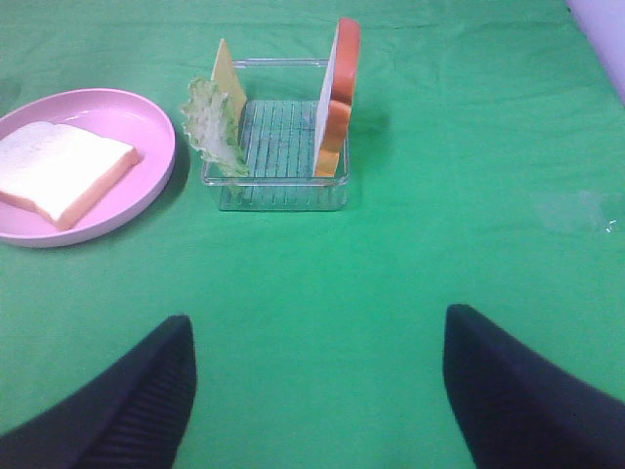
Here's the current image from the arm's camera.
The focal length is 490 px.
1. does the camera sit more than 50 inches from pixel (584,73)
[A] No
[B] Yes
[A] No
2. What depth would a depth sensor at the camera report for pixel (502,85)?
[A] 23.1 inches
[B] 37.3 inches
[A] 23.1 inches
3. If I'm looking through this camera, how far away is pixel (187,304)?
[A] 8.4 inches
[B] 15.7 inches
[B] 15.7 inches
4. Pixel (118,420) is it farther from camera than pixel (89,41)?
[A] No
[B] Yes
[A] No
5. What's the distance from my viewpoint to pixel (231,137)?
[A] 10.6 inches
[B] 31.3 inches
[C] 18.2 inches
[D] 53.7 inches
[C] 18.2 inches
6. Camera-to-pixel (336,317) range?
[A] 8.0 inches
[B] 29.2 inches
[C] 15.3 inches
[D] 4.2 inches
[C] 15.3 inches
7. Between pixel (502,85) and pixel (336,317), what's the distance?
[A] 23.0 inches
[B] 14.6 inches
[B] 14.6 inches
